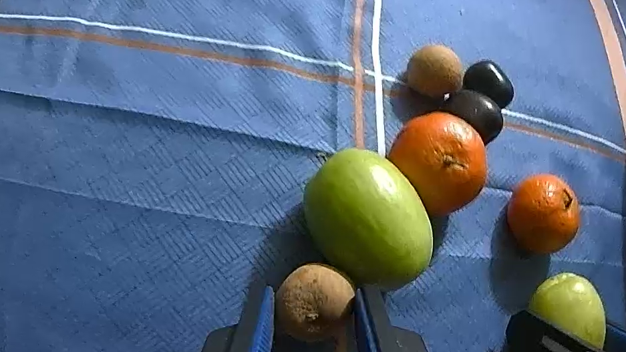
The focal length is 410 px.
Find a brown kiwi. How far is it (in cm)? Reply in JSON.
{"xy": [314, 301], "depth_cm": 11.9}
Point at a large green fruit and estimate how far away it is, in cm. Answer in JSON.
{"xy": [367, 218], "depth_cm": 12.7}
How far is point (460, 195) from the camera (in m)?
0.144
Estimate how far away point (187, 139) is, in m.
0.153
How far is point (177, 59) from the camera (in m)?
0.162
